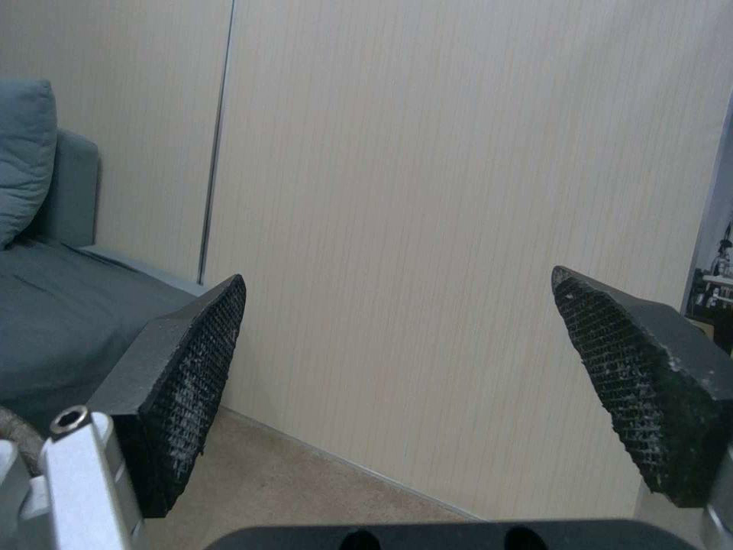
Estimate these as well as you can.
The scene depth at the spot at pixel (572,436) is 962 mm.
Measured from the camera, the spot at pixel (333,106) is 1053 mm away.
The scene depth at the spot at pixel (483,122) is 960 mm.
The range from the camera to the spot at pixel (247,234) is 1149 mm.
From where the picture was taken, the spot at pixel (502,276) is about 976 mm away.
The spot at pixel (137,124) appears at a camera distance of 1211 mm.
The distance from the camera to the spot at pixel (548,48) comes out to 902 mm.
